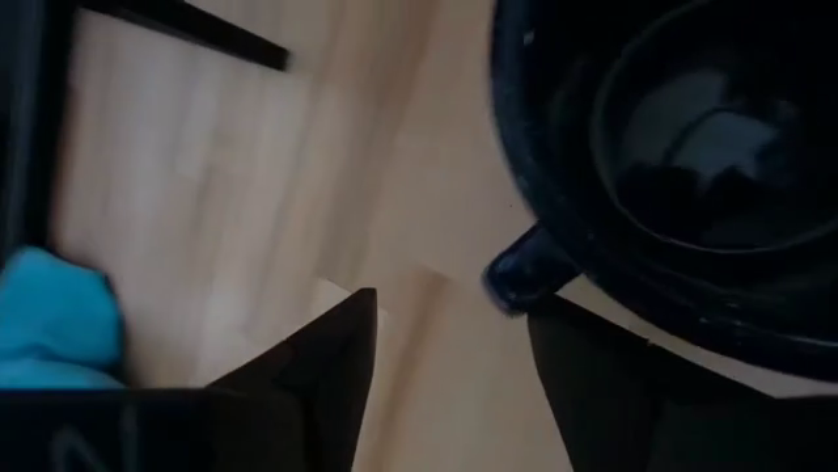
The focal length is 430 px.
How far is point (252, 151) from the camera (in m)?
0.22
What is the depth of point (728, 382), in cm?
6.0
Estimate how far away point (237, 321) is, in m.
0.23
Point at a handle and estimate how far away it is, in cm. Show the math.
Position in the image: (530, 270)
Edges: (506, 249), (545, 297)
Size in pixels = sqrt((545 - 506)**2 + (297 - 249)**2) = 62 px
Physical size ~ 1.4 cm
Distance from the camera = focal length * physical size / size in pixels = 430 * 1.4 / 62 = 9.7 cm
